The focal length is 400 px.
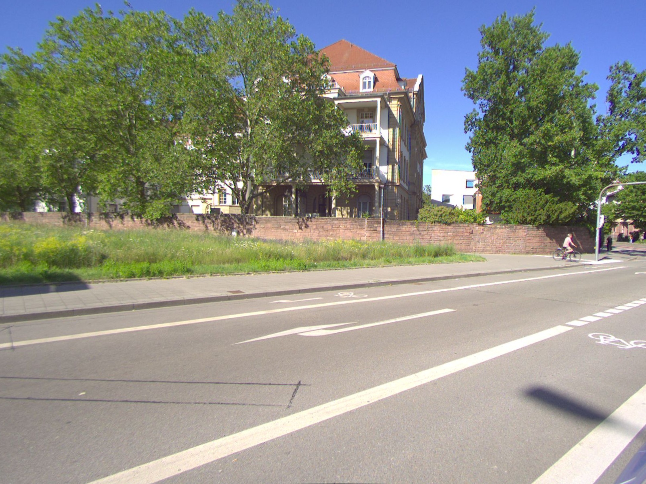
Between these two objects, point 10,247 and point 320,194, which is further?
point 320,194

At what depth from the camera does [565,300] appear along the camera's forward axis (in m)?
9.51

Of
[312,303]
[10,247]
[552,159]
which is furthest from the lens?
[552,159]

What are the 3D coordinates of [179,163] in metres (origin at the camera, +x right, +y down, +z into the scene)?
(-9.93, -5.24, 28.34)

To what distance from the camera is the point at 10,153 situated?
38205mm

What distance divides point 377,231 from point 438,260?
430 inches

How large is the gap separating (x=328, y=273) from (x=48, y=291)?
774 cm

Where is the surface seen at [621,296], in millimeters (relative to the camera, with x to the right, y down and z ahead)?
(7971, 1390, 10315)

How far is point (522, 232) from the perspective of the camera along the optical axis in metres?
30.9

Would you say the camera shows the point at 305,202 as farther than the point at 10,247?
Yes

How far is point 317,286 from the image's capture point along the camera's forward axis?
11007mm

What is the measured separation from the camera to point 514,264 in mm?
19519

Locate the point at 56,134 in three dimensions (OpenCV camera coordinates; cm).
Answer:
(-2069, -809, 3220)

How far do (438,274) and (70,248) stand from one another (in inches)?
465

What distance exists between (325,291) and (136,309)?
4604mm

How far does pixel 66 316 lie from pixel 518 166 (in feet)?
115

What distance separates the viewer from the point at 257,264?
13574 mm

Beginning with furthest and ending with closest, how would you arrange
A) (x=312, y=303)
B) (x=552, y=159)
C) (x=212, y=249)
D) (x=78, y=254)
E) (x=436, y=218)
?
(x=552, y=159) → (x=436, y=218) → (x=212, y=249) → (x=78, y=254) → (x=312, y=303)

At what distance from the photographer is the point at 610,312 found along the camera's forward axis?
8040mm

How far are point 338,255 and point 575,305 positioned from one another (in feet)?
33.8

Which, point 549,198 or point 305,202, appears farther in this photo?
point 305,202

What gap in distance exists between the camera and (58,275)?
10171 mm

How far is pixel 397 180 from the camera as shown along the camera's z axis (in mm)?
41658
